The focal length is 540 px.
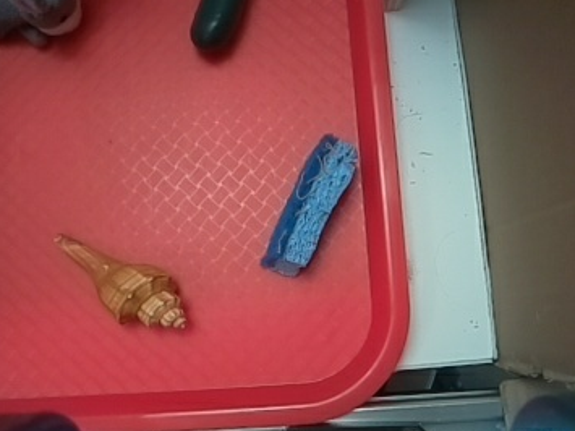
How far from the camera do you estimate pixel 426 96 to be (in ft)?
1.064

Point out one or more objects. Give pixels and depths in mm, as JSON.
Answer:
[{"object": "sponge", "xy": [313, 201], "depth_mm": 299}]

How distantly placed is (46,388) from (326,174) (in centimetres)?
20.0

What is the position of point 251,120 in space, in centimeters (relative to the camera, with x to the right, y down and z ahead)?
(-2.1, -5.6, 31.7)

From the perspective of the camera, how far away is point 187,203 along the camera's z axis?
30.9cm

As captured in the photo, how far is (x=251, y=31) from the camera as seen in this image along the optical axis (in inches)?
12.84

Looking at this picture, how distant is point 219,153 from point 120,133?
0.059m

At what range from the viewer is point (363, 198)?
0.310 m

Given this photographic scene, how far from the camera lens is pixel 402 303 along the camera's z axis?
29.3 centimetres

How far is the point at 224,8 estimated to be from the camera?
30.8 centimetres

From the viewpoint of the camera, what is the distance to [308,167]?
30.3 cm

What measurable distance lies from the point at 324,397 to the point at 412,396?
0.175ft

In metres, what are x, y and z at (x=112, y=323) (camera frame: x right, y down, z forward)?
(-0.100, 0.061, 0.298)

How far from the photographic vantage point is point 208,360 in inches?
11.66

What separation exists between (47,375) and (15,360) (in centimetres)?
2.1
